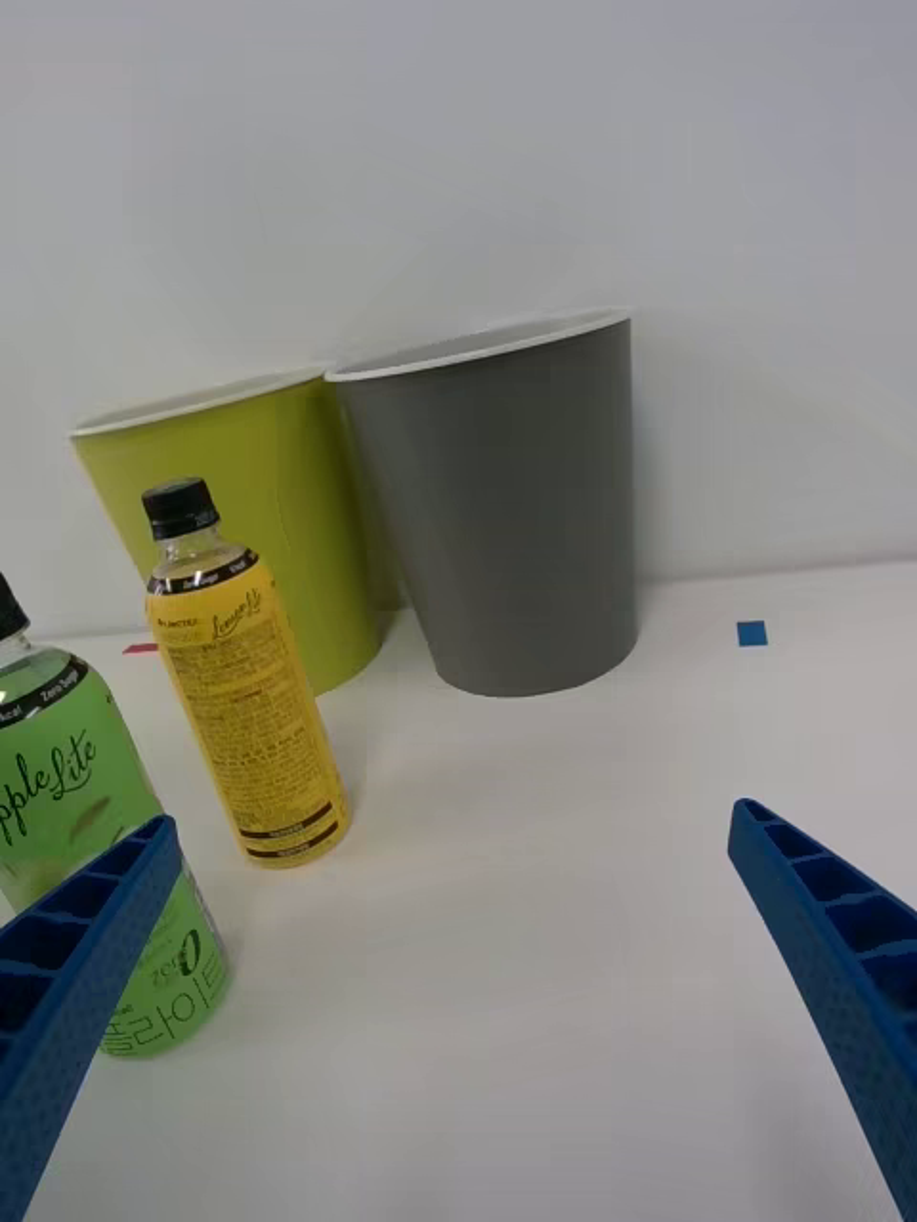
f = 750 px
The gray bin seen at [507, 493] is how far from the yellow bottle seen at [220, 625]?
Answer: ~7.4 inches
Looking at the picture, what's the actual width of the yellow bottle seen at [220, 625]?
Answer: ~2.3 inches
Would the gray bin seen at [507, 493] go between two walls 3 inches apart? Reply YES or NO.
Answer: NO
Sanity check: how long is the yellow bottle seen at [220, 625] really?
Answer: ~8.1 inches
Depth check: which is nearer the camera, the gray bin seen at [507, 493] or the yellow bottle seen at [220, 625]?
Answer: the yellow bottle
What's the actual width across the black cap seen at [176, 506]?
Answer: ~1.1 inches
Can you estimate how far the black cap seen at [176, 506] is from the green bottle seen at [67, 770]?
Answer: ~5.1 inches
